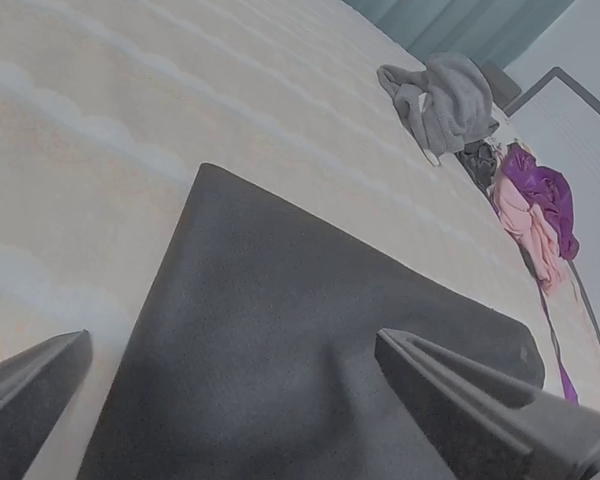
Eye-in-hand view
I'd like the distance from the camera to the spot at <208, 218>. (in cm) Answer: 12.1
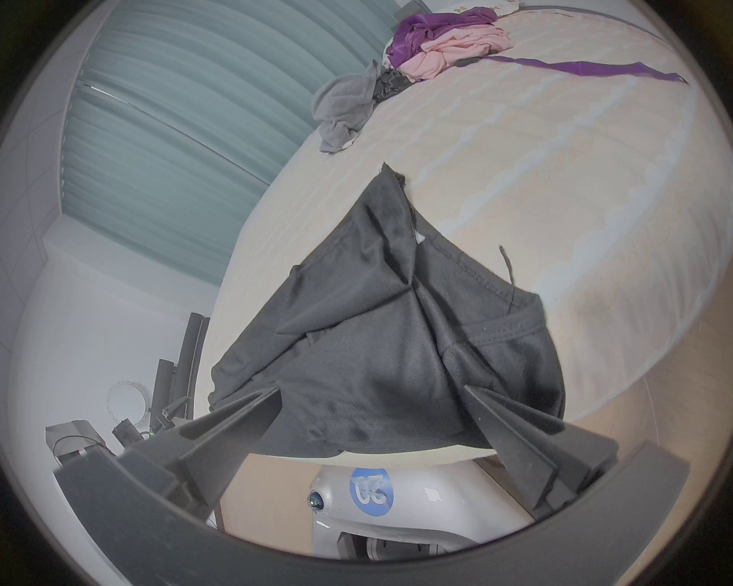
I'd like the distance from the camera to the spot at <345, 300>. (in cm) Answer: 14.9
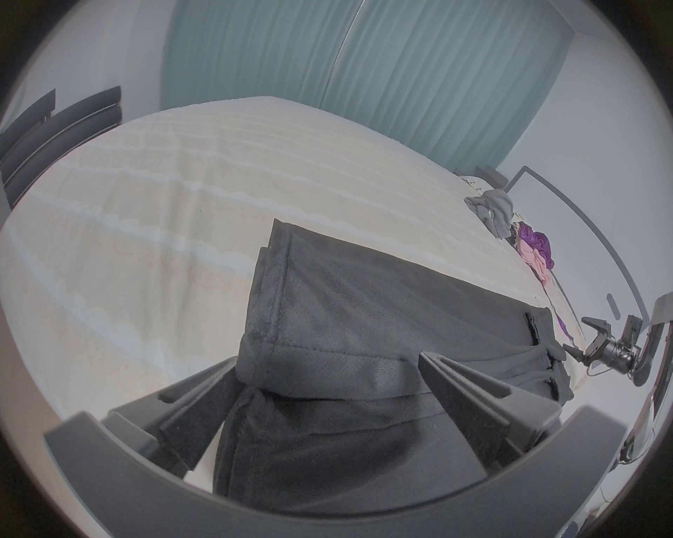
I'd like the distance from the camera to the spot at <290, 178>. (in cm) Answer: 21.2
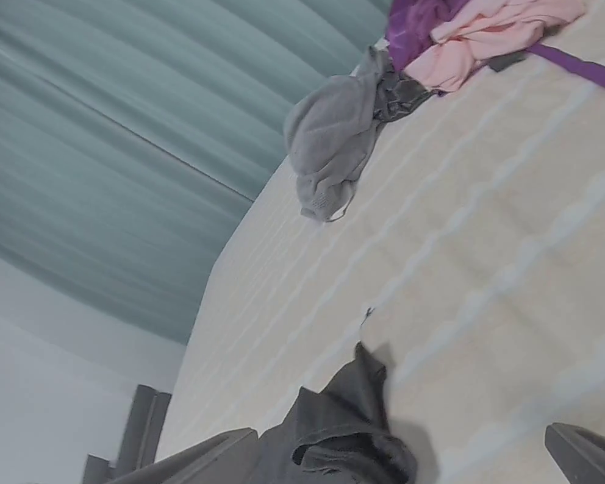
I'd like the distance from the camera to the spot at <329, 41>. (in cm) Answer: 137.2
